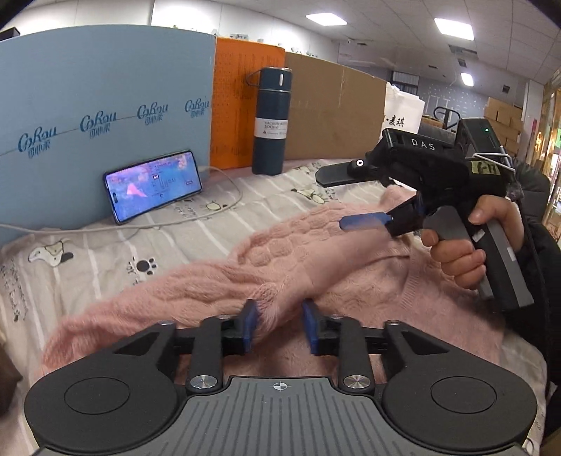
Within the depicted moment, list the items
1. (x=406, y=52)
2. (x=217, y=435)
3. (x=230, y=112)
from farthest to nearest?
(x=406, y=52)
(x=230, y=112)
(x=217, y=435)

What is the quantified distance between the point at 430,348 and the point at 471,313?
0.174 metres

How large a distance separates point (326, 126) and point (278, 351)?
0.647 metres

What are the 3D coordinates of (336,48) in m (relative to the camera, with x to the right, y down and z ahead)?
(1.313, -4.641, 4.920)

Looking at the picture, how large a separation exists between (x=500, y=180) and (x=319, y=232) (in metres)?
0.203

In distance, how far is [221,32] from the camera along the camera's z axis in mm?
3217

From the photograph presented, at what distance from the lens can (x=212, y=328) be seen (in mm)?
89

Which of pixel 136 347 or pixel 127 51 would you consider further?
pixel 127 51

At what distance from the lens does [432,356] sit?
0.064m

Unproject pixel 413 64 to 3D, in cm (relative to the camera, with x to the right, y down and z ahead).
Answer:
(313.2, -421.8, 457.5)

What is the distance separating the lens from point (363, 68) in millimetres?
5115

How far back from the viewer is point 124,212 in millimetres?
306

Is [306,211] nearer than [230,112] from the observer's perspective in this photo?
Yes

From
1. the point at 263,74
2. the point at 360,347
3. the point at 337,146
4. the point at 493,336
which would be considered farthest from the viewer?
the point at 337,146

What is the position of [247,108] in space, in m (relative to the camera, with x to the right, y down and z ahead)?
(-0.073, -0.281, 0.497)

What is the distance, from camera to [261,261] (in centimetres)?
23.9

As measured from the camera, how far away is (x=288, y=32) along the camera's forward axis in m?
3.995

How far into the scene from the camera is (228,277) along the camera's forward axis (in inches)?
7.50

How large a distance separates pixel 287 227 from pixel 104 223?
0.240m

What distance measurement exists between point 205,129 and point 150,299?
0.349 metres

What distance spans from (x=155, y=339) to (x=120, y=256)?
187mm

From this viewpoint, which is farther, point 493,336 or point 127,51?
point 127,51

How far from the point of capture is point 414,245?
0.277 m
